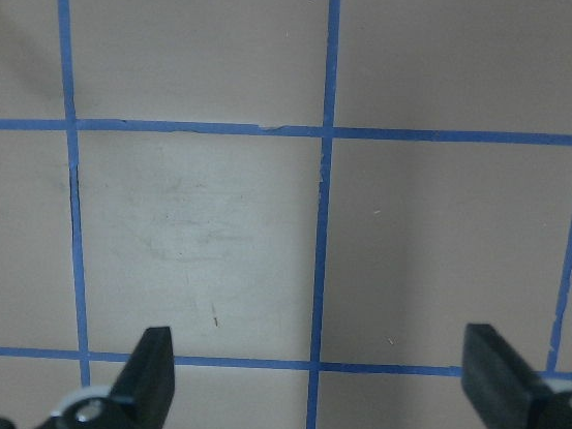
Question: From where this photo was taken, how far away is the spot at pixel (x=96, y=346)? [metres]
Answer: The spot at pixel (x=96, y=346) sits about 0.499 m away.

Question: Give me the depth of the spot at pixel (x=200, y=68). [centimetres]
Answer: Estimated at 43.9 cm.

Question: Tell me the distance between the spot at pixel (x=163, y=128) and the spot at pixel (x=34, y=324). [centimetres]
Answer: Straight line: 24.6 cm.

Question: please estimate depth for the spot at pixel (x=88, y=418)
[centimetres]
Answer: It's about 9.6 cm away.

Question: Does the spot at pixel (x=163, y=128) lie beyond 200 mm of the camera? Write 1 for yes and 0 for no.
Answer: 1

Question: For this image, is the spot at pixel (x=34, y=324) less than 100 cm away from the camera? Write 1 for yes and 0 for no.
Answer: 1

